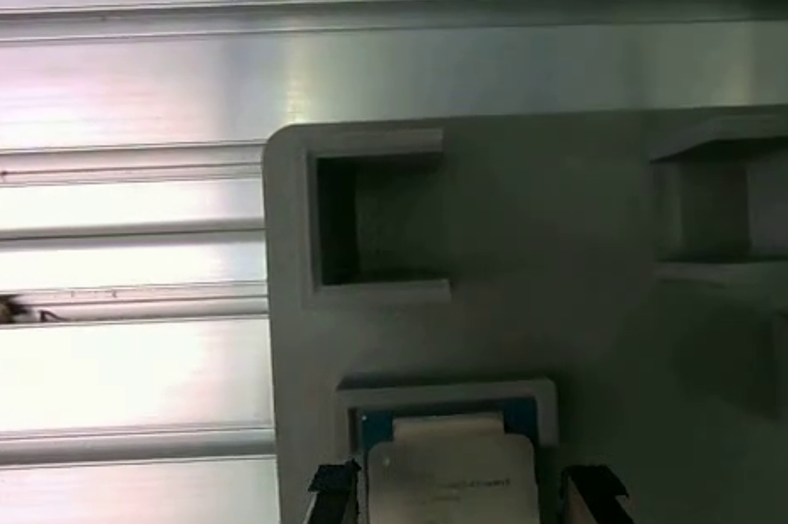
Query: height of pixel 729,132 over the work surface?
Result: 3.9 cm
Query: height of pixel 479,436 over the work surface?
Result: 2.0 cm
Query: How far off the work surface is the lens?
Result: 19.0 cm
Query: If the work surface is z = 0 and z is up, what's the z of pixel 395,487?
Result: 2.1 cm
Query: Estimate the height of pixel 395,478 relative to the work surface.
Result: 2.1 cm
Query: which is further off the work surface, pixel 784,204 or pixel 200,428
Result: Pixel 784,204
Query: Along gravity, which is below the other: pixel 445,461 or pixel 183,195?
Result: Pixel 183,195
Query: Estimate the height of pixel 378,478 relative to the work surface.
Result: 2.1 cm
